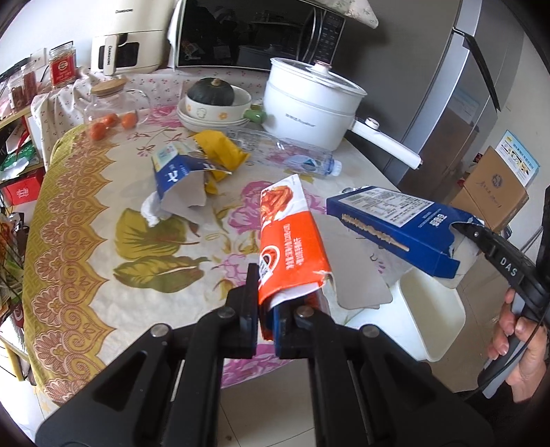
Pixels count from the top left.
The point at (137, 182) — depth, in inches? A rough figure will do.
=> 11
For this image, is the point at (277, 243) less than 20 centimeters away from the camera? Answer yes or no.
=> yes
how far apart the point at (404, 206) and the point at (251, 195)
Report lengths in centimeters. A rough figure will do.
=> 22
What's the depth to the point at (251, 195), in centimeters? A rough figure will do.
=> 33
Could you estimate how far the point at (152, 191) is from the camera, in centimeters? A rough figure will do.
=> 29
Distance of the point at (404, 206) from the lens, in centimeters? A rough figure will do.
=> 20
